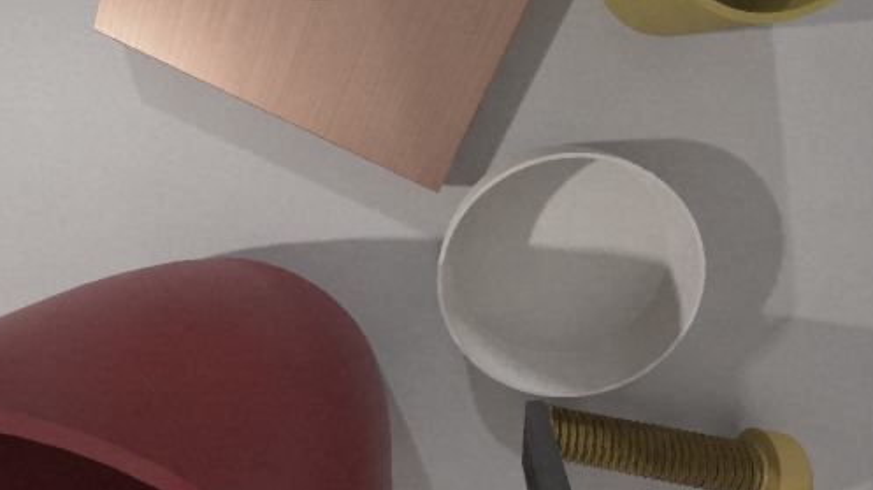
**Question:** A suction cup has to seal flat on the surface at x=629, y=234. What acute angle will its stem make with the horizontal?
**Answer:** Approximately 90 degrees.

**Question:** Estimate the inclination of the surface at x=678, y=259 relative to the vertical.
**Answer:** Approximately 5 degrees.

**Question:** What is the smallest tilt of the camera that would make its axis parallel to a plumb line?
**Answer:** Approximately 19 degrees.

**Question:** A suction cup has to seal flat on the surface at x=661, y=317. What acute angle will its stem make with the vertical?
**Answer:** Approximately 86 degrees.

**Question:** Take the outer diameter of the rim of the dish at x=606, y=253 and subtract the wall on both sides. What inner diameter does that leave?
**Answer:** Approximately 7.9 cm.

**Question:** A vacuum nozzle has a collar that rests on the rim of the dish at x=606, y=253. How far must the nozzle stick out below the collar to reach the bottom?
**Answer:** Approximately 2.4 cm.

